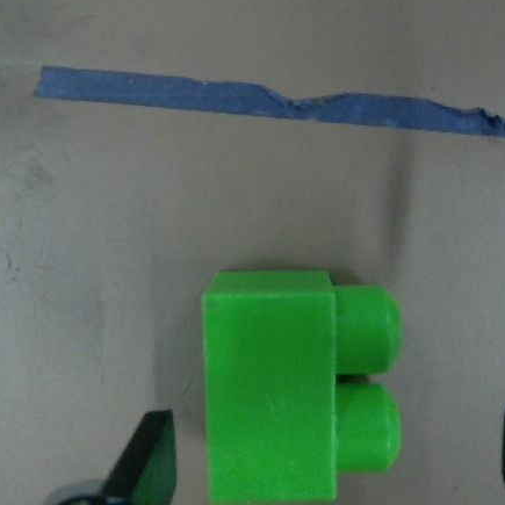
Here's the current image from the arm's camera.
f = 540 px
The green block located at (287, 426), left of the hand or right of it?
=> Left.
